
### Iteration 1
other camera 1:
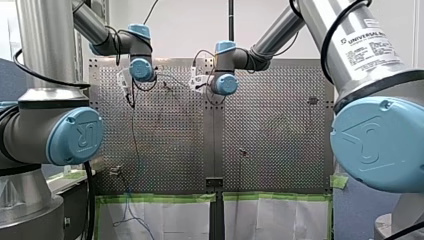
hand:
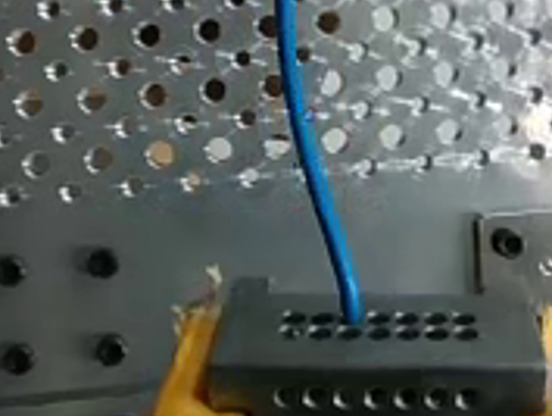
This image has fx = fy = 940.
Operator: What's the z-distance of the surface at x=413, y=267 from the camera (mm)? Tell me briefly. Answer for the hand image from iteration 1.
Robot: Its depth is about 328 mm.
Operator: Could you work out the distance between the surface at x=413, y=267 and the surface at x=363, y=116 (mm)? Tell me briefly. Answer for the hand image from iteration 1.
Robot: They're about 56 mm apart.

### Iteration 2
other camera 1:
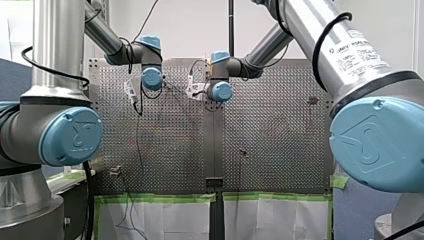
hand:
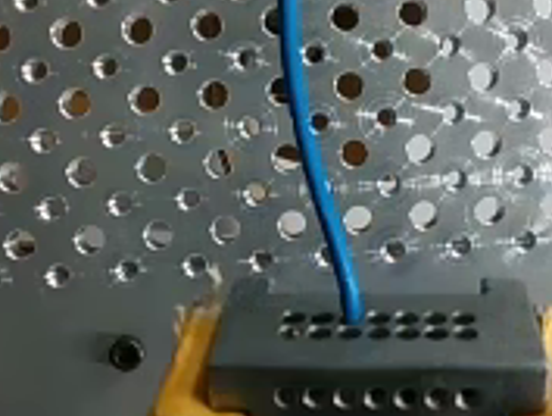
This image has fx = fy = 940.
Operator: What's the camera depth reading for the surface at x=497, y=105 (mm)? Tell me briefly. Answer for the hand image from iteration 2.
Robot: Roughly 275 mm from the viewpoint.
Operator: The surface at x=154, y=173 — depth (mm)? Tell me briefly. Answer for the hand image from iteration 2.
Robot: Close to 283 mm.
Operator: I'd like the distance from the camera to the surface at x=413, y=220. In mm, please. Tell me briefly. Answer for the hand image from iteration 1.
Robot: About 326 mm.
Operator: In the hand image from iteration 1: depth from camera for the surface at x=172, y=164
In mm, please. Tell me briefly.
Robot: 322 mm.
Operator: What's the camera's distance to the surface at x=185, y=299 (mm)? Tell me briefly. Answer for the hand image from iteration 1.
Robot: Around 328 mm.
